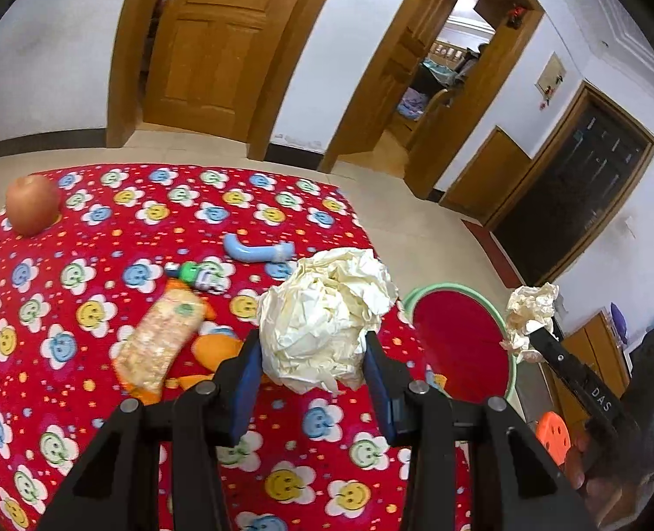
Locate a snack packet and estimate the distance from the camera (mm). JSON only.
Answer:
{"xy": [160, 339], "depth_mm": 162}

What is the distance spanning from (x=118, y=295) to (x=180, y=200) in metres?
0.143

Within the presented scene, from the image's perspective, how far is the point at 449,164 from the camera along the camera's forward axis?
1.826 meters

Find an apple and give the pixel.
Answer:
(32, 204)

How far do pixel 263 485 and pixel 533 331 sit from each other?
0.773ft

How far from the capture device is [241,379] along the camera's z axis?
7.8 cm

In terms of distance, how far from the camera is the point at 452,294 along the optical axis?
436mm

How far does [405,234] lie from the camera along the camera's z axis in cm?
157.6

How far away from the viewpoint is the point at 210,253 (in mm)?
254

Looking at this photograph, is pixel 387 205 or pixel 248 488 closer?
pixel 248 488

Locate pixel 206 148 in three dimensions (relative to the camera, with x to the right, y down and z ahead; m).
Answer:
(-0.696, -0.683, 1.342)

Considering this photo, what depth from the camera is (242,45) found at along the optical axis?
3.478ft

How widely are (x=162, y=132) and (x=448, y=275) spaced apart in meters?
1.985

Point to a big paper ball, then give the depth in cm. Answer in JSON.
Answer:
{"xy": [326, 318], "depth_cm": 9.7}

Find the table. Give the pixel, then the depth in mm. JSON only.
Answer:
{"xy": [276, 468], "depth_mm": 151}

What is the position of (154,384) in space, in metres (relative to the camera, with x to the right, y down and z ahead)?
(-0.118, 0.082, 0.143)

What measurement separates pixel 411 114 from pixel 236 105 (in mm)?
2476

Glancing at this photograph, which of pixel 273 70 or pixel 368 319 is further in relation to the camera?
pixel 273 70

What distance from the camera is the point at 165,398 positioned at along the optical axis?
0.151 m

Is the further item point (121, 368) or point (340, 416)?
point (340, 416)

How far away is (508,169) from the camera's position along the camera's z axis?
75.44 inches
